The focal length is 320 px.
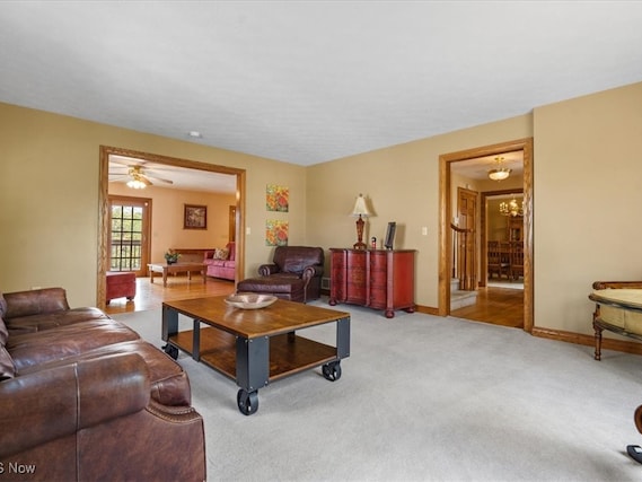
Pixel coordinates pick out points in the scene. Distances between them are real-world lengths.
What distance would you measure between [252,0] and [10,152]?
354 centimetres

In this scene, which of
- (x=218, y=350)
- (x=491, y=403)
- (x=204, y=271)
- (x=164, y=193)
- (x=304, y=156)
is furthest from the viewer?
(x=164, y=193)

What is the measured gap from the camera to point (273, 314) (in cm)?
239

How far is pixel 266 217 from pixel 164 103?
8.74ft

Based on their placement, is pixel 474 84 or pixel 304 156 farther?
pixel 304 156

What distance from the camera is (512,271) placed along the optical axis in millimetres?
8600

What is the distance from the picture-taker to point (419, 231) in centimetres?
465

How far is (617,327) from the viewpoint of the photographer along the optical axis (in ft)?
7.16

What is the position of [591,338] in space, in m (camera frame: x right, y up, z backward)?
(2.65, -0.95, -3.06)

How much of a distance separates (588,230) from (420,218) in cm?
196

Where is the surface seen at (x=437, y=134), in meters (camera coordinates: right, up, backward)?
(1.62, 1.47, -4.44)

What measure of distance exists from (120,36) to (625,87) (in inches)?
171

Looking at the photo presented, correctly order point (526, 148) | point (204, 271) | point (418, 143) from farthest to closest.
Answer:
point (204, 271) → point (418, 143) → point (526, 148)

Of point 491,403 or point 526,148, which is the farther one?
point 526,148

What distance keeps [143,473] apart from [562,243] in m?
3.90

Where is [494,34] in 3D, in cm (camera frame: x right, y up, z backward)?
(125, 148, -228)

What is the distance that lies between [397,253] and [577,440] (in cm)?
298

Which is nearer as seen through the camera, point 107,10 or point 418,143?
point 107,10

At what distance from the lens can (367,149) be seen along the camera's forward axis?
529 centimetres

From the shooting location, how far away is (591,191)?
10.2 ft

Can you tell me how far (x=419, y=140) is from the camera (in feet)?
15.3

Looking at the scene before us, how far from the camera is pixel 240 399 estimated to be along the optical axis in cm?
188

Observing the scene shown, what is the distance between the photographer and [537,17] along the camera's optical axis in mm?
2096
